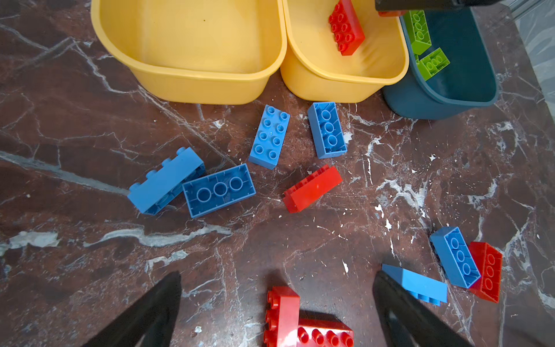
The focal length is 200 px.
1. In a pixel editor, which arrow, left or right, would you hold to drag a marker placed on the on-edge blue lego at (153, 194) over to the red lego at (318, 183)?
right
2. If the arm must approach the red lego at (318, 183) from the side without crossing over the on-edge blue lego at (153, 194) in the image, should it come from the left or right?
right
